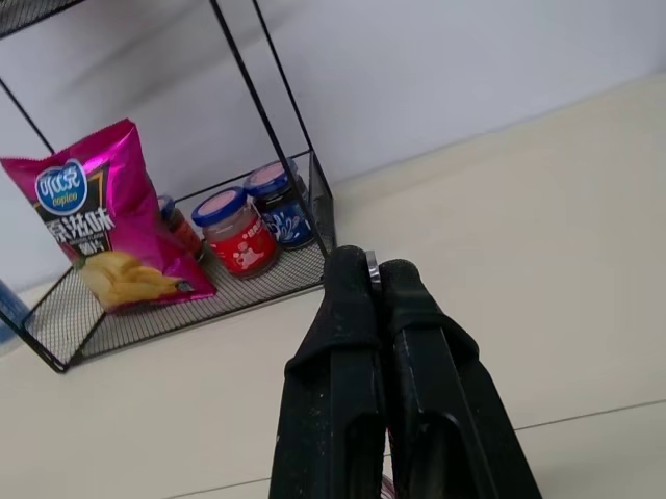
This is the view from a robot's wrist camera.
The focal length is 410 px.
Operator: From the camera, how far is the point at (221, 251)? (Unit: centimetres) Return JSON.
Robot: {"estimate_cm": 40.9}
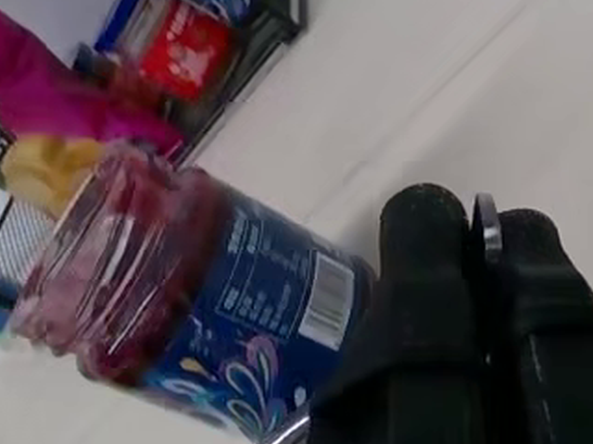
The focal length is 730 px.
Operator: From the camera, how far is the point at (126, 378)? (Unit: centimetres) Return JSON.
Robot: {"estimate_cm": 18.5}
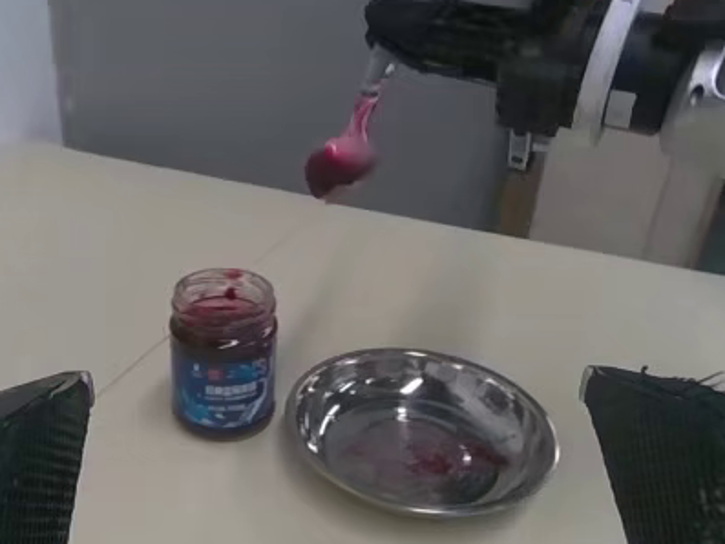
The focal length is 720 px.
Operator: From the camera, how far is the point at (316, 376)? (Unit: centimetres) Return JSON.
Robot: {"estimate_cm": 39.7}
